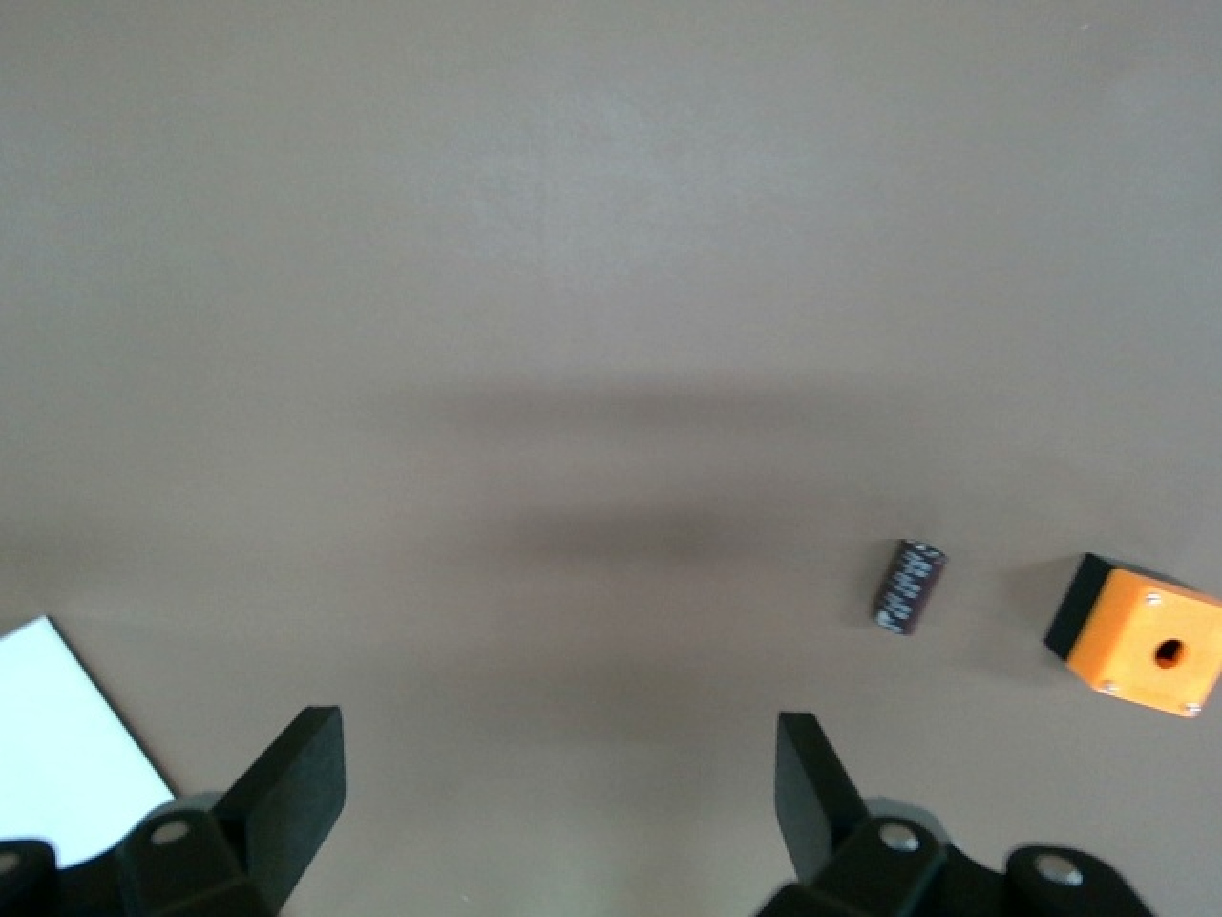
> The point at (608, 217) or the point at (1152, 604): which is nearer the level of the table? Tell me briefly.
It's the point at (608, 217).
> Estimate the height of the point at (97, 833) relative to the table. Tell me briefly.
It's 68mm up.
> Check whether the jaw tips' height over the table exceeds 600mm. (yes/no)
No
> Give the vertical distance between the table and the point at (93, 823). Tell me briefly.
Its height is 66mm.
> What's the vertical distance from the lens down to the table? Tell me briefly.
It's 493mm up.
